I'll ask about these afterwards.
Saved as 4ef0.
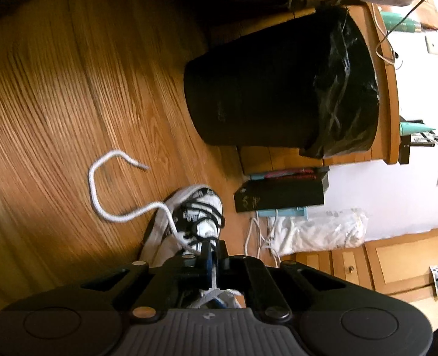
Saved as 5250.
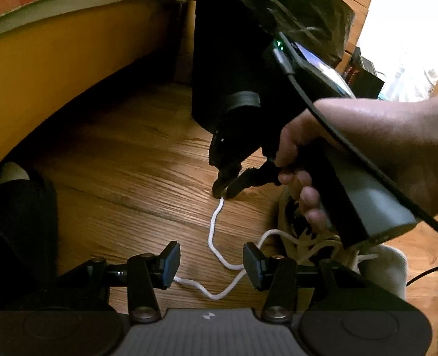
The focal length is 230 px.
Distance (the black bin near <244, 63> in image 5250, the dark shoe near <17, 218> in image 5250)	32.4 cm
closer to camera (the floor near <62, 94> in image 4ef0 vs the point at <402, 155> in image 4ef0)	The floor near <62, 94> in image 4ef0
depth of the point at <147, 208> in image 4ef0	23.5 cm
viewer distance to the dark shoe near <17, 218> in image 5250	12.3 cm
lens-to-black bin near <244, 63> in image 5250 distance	29.5 cm
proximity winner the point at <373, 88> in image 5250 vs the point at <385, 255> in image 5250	The point at <385, 255> in image 5250
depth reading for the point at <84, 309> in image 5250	5.2 cm
